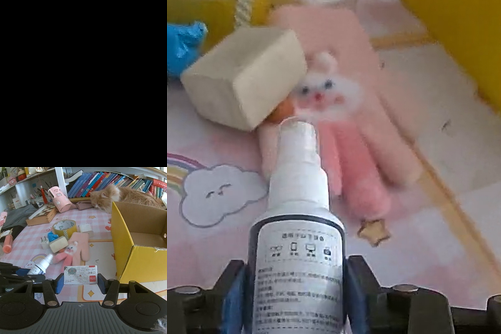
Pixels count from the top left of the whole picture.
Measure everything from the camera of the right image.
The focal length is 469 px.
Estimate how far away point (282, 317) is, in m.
0.12
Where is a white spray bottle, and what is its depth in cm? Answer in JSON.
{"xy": [297, 257], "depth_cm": 12.6}
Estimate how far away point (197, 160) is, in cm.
22.5
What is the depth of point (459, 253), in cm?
21.7
